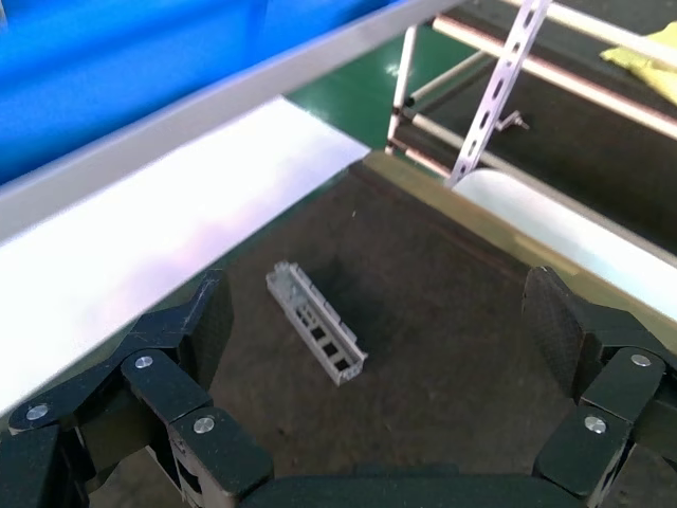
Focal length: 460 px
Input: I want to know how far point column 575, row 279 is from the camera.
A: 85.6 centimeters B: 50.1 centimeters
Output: B: 50.1 centimeters
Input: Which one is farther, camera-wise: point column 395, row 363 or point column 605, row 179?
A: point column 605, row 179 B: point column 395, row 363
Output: A: point column 605, row 179
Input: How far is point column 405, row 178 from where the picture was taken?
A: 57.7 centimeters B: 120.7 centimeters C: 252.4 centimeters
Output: A: 57.7 centimeters
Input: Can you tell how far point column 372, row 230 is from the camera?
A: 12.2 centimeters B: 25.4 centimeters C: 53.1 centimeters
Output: C: 53.1 centimeters
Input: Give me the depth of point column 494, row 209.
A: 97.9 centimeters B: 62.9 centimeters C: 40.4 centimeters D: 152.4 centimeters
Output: B: 62.9 centimeters
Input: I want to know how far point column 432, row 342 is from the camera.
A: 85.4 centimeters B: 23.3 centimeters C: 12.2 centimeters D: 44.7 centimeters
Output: D: 44.7 centimeters
